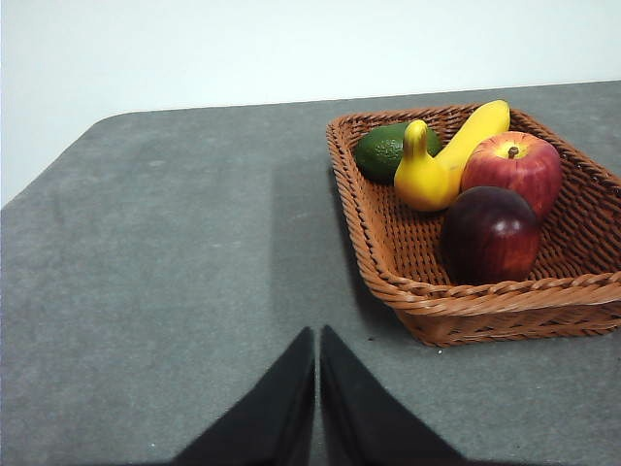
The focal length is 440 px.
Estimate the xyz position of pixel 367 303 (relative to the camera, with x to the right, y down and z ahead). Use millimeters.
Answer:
(34, 48, 305)

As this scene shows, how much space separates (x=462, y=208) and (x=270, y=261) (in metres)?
0.152

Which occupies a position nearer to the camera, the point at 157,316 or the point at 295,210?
the point at 157,316

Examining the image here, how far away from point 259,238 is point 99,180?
22.9 centimetres

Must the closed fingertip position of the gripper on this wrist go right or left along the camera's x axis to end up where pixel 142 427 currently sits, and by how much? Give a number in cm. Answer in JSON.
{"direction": "left", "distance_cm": 9.3}

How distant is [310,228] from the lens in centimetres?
38.8

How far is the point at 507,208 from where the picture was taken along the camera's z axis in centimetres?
26.8

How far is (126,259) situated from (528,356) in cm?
30.0

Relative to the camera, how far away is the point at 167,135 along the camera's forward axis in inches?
23.72

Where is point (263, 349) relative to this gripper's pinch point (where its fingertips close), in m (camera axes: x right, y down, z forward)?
(-0.035, 0.043, 0.150)

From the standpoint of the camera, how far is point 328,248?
1.190 ft

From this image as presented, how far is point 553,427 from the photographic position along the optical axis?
0.733ft

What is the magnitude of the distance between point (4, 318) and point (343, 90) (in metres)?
0.548

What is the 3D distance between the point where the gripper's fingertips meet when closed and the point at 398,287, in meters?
0.108

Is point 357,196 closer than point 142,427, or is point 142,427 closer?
point 142,427

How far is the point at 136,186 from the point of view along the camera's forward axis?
0.470 m

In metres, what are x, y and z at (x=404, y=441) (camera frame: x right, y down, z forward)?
(0.014, 0.033, 0.071)

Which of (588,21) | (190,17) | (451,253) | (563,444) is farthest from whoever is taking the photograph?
(588,21)

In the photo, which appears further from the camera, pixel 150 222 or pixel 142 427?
pixel 150 222

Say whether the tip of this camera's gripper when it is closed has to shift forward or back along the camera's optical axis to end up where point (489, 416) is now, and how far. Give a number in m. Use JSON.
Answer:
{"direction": "forward", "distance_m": 0.107}

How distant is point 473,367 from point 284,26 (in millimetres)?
554

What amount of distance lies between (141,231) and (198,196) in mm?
73

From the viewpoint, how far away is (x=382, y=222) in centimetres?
37.1

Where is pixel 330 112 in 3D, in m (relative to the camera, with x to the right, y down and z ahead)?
(0.019, -0.182, 0.659)

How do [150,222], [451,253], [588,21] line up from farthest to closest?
[588,21], [150,222], [451,253]

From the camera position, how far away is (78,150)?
0.567 m

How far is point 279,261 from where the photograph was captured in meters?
0.350
